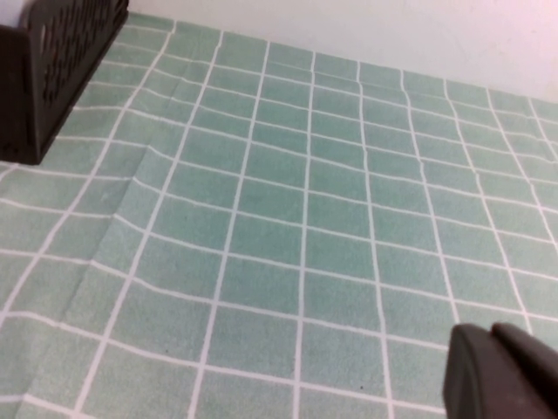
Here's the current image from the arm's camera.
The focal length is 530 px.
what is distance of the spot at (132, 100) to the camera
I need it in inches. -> 15.9 in
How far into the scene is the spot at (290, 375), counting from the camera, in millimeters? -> 262 mm
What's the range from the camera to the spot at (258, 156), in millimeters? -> 391 mm
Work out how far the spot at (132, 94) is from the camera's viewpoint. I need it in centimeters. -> 41.0 cm
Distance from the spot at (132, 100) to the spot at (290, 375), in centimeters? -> 24.8 cm
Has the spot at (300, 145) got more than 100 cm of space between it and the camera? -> no
